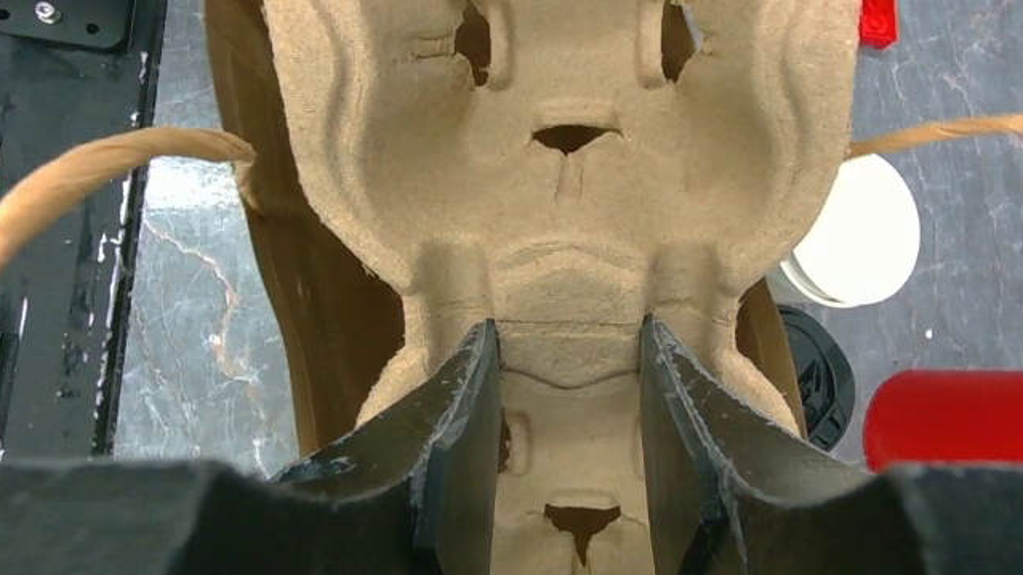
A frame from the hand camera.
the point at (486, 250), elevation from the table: 11.5 inches
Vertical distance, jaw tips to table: 11.3 inches
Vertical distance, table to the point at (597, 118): 11.3 inches
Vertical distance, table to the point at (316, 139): 11.8 inches
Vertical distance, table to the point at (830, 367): 4.7 inches
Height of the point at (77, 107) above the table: 0.0 inches
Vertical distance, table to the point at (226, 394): 0.0 inches
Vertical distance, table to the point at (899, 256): 5.0 inches
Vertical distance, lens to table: 17.0 inches
